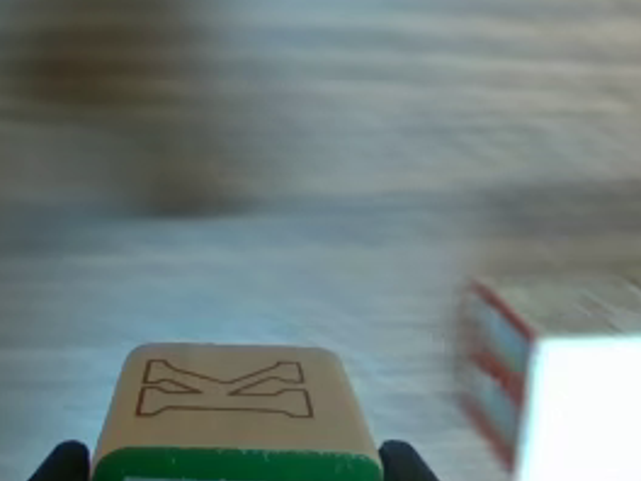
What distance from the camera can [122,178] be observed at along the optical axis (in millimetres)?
142

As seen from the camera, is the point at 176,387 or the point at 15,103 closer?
the point at 176,387

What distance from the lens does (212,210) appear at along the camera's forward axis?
148 mm

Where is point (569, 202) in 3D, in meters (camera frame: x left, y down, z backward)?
(-0.048, -0.008, -0.162)

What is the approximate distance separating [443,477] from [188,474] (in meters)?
0.11

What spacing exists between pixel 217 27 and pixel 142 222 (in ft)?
0.13

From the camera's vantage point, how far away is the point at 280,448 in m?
0.08

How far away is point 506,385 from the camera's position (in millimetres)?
151

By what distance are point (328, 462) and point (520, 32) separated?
97 mm

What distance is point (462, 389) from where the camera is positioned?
17.1cm

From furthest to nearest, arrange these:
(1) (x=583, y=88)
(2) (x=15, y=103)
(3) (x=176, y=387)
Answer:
(1) (x=583, y=88) → (2) (x=15, y=103) → (3) (x=176, y=387)

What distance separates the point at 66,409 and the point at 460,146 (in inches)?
3.66

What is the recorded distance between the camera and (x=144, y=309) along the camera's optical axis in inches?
5.96

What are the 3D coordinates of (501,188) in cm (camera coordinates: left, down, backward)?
(-3.4, -1.0, -15.8)

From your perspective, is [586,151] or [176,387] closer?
[176,387]

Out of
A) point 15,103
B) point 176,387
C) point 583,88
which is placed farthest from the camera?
point 583,88

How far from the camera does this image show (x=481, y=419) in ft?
0.54

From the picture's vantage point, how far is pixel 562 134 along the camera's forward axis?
15.7 cm

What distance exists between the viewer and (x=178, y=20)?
0.443 ft

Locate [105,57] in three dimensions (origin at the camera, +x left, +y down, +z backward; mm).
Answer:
(38, -32, -135)

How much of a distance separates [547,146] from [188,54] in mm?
71

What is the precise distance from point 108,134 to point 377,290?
0.06 m
